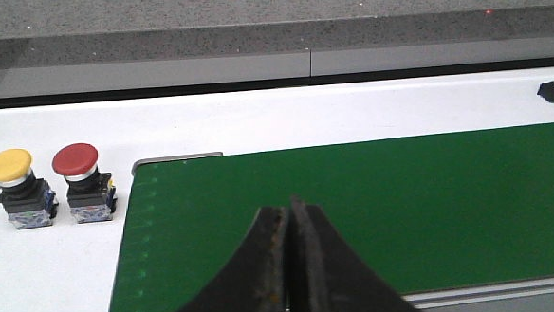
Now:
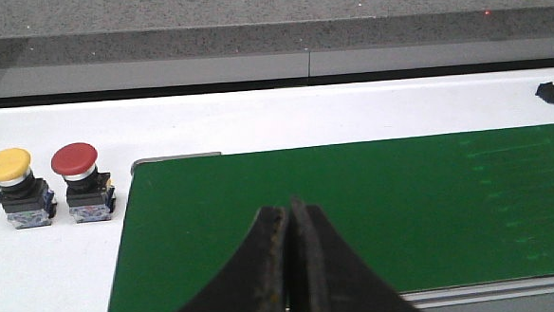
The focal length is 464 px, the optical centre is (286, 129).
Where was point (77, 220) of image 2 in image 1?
[78, 220]
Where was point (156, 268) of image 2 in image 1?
[157, 269]
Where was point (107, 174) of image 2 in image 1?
[108, 175]
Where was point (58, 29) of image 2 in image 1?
[59, 30]
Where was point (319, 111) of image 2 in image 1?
[320, 111]
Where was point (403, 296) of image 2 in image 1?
[404, 296]
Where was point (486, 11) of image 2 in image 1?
[487, 11]
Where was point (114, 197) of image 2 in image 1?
[115, 198]
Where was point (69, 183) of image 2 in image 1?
[70, 183]
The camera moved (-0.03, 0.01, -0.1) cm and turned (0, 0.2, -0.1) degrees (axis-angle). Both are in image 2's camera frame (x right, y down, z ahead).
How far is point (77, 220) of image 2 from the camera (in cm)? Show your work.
Match in image 1: (78, 220)
Lens distortion: small
With the camera's turn undone = (78, 220) rotated by (0, -0.2, 0.1) degrees = (76, 220)
Disparity in x = 76 - 77 = -1 px, too small to triangulate
Depth ≈ 44.9 cm
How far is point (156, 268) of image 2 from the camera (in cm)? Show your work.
Match in image 1: (157, 269)
Lens distortion: small
With the camera's turn undone = (157, 269) rotated by (0, -0.2, 0.1) degrees = (155, 269)
Disparity in x = 155 - 156 = -1 px, too small to triangulate
Depth ≈ 33.4 cm
